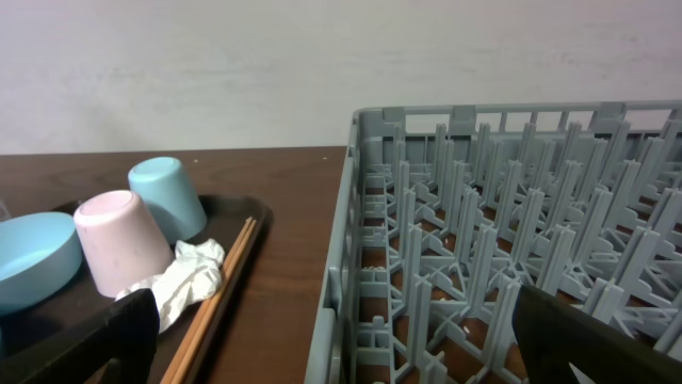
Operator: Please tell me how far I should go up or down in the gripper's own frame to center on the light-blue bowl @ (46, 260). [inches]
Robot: 4.6 in down
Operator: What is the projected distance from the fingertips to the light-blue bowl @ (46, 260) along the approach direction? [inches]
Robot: 7.2 in
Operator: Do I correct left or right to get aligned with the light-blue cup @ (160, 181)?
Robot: left
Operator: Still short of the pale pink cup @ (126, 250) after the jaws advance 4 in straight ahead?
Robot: yes
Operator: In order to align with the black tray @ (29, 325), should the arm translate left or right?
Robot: left
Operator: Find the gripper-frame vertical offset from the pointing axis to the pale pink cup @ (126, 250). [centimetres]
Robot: 10.9 cm down
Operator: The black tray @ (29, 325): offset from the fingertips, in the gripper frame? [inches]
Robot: 10.8 in left / 6.5 in down / 6.0 in forward
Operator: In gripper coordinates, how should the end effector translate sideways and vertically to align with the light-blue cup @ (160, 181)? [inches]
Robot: 7.5 in left / 2.8 in down
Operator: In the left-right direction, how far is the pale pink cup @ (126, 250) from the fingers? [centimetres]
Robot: 19.5 cm left
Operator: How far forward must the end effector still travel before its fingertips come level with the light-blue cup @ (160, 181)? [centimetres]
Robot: 26.4 cm
